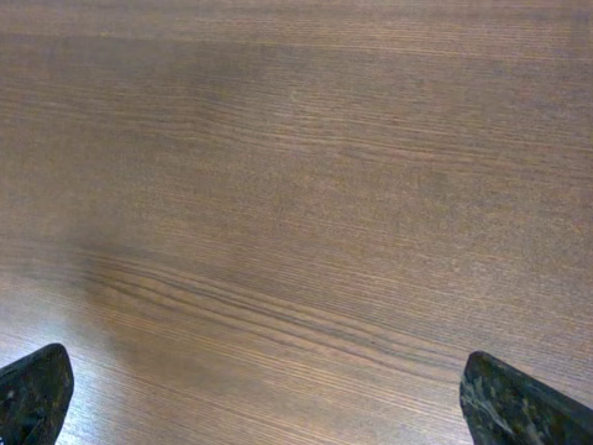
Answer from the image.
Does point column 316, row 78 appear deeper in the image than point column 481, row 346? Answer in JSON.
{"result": true}
